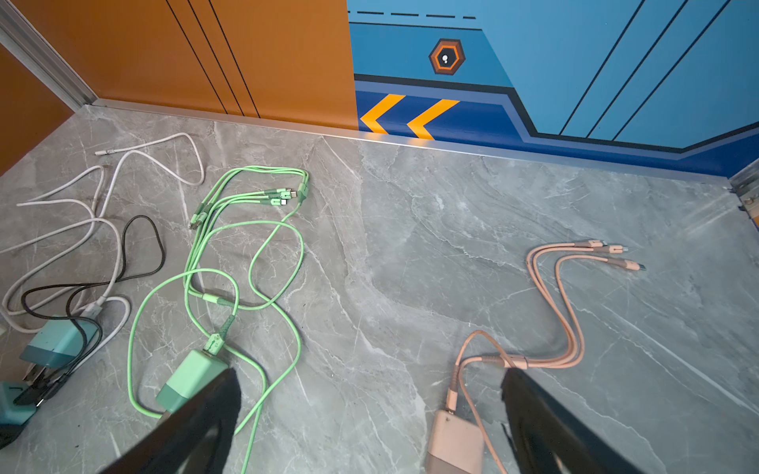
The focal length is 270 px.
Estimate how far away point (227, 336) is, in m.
0.299
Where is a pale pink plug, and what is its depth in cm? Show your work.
Location: (456, 442)
Edge pixels: (429, 441), (484, 445)
Apparent size = sqrt((484 - 429)^2 + (445 - 441)^2) = 55 px
Actual size ≈ 4.4 cm
Distance = focal length * actual size / apparent size = 270 * 4.4 / 55 = 21.6 cm
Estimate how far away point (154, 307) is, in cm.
31.9
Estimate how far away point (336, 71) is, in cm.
41.3
